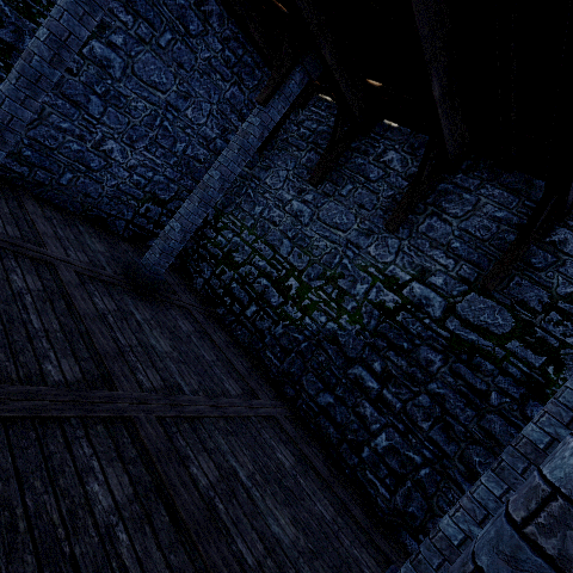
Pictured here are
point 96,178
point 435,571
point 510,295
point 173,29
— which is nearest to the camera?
point 435,571

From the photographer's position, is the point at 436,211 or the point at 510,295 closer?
the point at 510,295

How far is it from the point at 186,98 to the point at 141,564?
8552 mm

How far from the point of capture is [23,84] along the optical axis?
4258 millimetres

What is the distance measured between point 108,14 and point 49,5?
0.97 m

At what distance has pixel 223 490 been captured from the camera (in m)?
4.12

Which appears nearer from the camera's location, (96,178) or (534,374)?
(534,374)

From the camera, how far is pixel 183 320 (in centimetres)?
741

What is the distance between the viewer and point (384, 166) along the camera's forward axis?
8.25 meters

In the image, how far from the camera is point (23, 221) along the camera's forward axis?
240 inches

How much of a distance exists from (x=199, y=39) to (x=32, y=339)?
7140mm

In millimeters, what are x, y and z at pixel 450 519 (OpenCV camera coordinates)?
(1582, 2250, 3961)

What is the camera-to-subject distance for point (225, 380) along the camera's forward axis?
6429mm

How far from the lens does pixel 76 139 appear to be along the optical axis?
24.4ft

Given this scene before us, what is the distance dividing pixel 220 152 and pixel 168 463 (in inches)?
319

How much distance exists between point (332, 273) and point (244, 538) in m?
5.32

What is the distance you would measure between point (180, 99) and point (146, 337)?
18.6 feet

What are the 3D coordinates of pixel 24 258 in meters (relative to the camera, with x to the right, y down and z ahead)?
(-3.70, -0.41, 5.18)

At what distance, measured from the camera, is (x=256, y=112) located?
688 centimetres

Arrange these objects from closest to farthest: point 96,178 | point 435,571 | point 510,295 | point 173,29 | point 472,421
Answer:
point 435,571
point 472,421
point 510,295
point 173,29
point 96,178

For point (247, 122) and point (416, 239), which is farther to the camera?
point (416, 239)

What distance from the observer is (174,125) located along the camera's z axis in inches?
340

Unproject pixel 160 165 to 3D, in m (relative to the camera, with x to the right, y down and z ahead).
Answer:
(-3.08, -2.98, 8.99)
